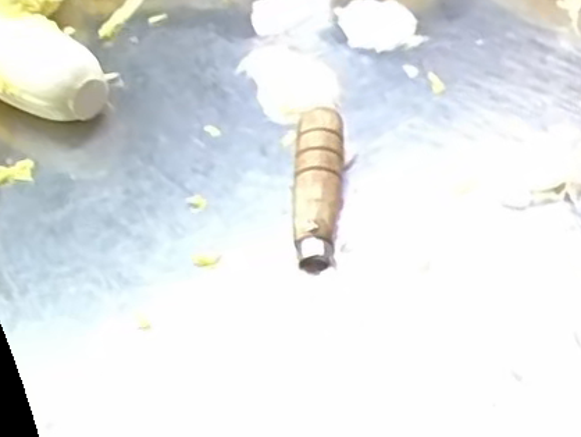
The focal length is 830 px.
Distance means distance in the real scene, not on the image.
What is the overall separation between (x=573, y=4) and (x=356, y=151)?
184 mm

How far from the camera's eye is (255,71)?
1.681ft

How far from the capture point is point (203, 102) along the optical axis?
0.505 m

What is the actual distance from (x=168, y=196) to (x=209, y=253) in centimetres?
5.1

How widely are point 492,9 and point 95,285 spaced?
309mm

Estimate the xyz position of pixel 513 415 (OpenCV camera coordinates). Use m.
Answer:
(0.103, 0.091, 0.382)

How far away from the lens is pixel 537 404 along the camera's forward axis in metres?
0.382

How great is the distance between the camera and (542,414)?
1.250 ft

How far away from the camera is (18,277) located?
438mm

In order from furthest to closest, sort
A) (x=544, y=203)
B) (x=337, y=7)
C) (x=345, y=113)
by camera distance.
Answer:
(x=337, y=7), (x=345, y=113), (x=544, y=203)

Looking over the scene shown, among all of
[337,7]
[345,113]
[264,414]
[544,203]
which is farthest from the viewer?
[337,7]

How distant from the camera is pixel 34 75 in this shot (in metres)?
0.474

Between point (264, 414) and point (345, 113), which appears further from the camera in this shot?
point (345, 113)

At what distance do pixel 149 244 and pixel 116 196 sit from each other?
0.041 meters

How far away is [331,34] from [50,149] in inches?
7.42

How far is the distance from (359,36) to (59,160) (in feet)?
0.658

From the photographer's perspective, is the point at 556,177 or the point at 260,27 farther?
the point at 260,27

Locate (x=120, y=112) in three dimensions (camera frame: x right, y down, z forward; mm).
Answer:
(-104, -65, 506)

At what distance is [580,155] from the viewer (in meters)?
0.460

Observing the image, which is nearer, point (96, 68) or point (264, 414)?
point (264, 414)

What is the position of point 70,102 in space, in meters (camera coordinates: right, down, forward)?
(-0.125, -0.066, 0.473)

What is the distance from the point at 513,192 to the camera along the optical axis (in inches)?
17.54

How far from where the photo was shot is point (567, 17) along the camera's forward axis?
530 millimetres
